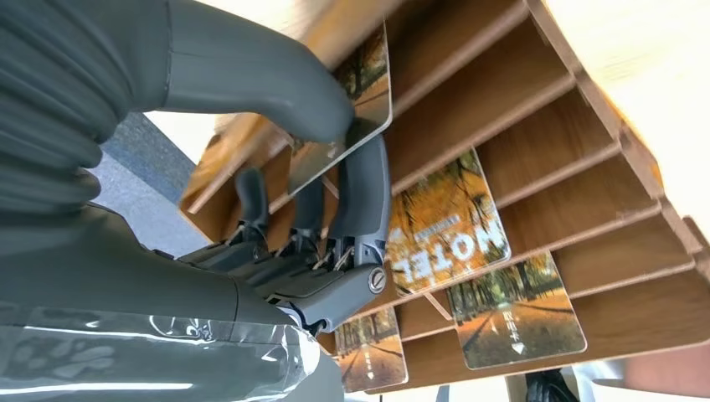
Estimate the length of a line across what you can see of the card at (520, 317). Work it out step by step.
True span ~ 4.7 cm
Edge pixels: (459, 339), (569, 300)
Apparent span = sqrt((569 - 459)**2 + (339 - 300)**2) = 117 px
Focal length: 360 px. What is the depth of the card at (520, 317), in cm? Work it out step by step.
Depth = focal length * true span / apparent span = 360 * 4.7 / 117 = 14.5 cm
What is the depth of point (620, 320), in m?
0.130
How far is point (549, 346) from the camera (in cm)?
12.5
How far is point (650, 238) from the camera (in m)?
0.117
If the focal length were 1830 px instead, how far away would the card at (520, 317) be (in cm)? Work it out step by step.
Depth = focal length * true span / apparent span = 1830 * 4.7 / 117 = 73.5 cm
